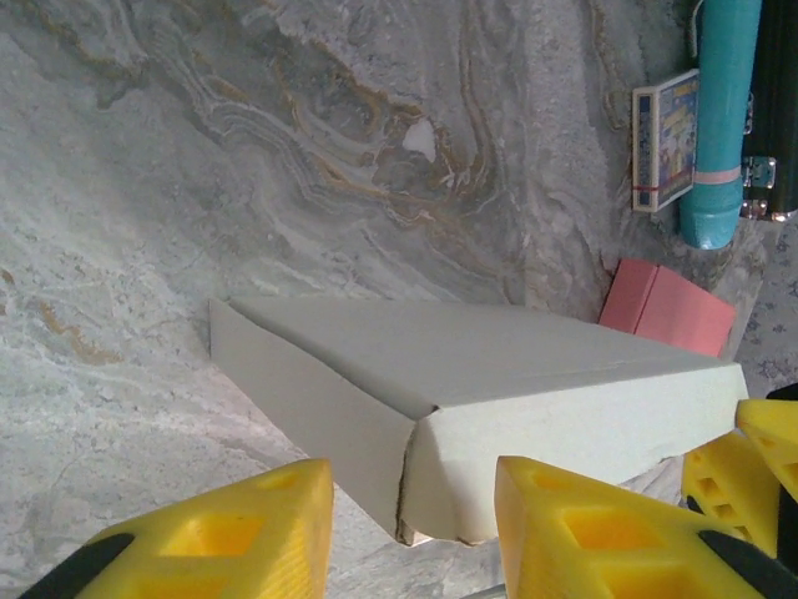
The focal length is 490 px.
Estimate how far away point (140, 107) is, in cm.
16.5
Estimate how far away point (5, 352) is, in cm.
16.0
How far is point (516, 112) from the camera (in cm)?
27.4
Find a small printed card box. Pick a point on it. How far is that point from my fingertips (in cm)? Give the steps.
Where the fingertips would meet: pixel (412, 484), depth ≈ 9.3 cm
Small printed card box: pixel (665, 139), depth ≈ 34.3 cm
Forward = object depth − fingertip depth = 34.3 − 9.3 = 25.0 cm
Right of the fingertips ≈ 18.2 cm
Down from the fingertips ≈ -14.9 cm
Distance = √(forward² + right² + down²) = √(25.0² + 18.2² + (-14.9)²) = 34.3 cm
